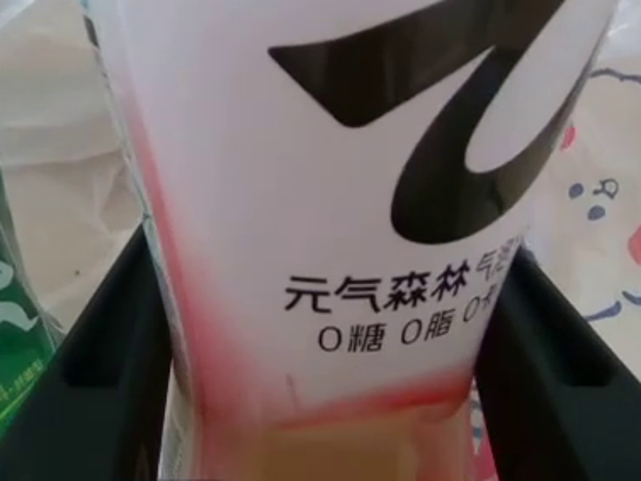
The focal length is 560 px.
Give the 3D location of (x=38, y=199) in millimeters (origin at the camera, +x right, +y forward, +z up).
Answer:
(-144, 272, 21)

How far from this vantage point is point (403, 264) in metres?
0.068

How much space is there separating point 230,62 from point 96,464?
0.167 ft

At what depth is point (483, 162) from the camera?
0.206 feet

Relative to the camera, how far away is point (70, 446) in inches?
2.70

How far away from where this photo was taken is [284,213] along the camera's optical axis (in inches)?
2.43

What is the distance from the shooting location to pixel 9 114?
0.241 meters

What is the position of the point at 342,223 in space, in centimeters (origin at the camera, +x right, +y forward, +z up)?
(0.2, 6.3, 0.2)

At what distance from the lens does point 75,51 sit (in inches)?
8.59

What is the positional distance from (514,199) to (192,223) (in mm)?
39

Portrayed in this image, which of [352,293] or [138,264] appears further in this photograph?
[138,264]

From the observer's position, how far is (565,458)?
75mm

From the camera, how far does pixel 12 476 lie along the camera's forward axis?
0.210 ft

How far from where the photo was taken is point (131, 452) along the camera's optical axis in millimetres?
74

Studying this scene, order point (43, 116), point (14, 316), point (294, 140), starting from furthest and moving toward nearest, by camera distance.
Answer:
point (43, 116)
point (14, 316)
point (294, 140)

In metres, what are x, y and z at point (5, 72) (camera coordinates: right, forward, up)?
(-0.129, 0.217, 0.069)

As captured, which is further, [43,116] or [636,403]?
[43,116]

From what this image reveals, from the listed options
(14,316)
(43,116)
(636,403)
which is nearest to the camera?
(636,403)

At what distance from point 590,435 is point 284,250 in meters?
0.048

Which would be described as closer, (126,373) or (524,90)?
(524,90)
